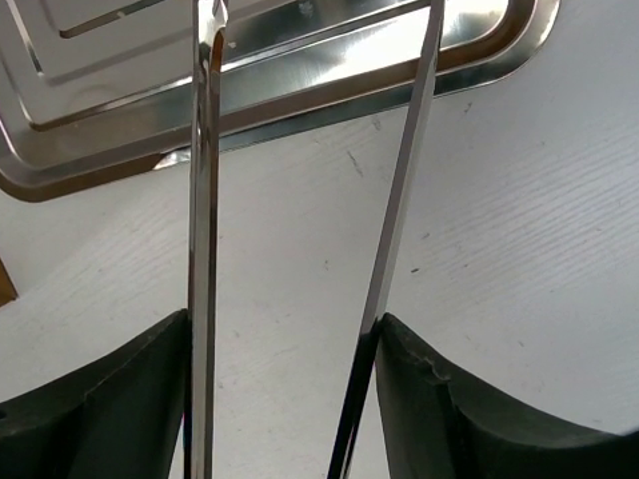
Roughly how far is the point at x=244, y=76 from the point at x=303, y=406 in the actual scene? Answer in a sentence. The Euclidean distance from the point at x=244, y=76 to the point at x=303, y=406 measures 21.6 centimetres.
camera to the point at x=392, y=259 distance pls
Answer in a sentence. From where the picture was taken, the point at x=392, y=259 is about 29.9 centimetres away.
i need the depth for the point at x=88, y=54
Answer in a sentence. The depth of the point at x=88, y=54 is 30.5 centimetres.
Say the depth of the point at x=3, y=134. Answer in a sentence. Seen from the camera, the point at x=3, y=134 lies at a depth of 33.6 centimetres.
